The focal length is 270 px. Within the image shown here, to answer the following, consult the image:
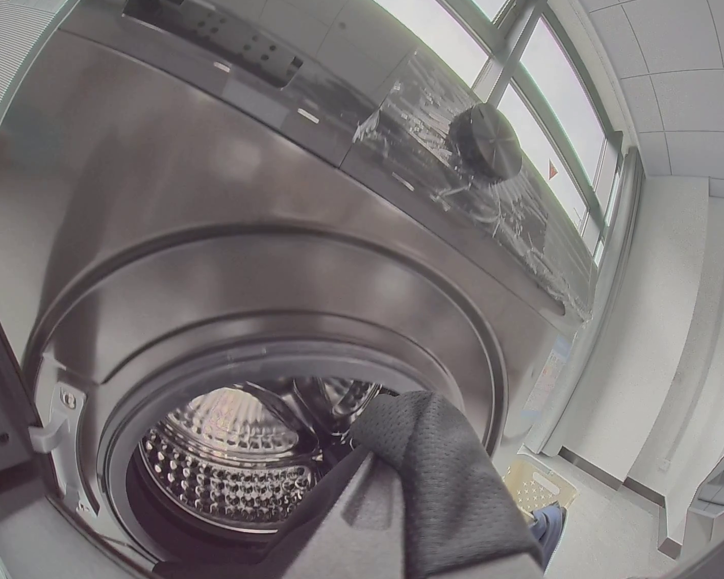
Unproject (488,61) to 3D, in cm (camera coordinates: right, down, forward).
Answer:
(58.1, -115.1, 95.6)

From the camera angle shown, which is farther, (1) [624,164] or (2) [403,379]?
(1) [624,164]

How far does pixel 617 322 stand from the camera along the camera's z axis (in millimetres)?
1474

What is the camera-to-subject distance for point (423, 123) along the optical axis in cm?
14.5

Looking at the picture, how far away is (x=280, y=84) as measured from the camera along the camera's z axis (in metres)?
0.117

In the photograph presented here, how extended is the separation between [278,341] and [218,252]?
0.061 meters

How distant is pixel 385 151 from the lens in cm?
14.4

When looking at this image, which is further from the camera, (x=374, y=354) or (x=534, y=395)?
(x=534, y=395)

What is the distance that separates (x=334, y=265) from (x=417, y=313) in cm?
7.3

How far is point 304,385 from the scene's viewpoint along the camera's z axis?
19.00 inches

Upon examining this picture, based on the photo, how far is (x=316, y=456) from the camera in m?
0.528

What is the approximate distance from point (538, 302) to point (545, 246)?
0.193 feet

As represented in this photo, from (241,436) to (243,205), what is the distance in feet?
1.607

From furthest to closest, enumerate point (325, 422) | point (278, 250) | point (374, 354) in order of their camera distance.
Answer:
point (325, 422) → point (374, 354) → point (278, 250)

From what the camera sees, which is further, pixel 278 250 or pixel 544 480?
pixel 544 480

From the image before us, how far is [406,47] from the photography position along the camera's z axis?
0.137 m

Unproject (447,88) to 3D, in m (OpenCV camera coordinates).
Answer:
(0.056, -0.143, 0.152)

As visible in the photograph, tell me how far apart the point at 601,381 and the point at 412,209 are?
2.344 meters

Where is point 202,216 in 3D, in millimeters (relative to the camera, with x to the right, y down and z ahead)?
(-82, -36, 124)

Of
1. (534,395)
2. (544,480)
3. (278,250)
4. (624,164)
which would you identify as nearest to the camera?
(278,250)

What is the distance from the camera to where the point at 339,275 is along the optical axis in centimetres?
16.5

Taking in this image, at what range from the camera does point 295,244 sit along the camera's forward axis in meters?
0.150

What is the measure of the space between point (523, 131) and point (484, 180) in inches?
58.54
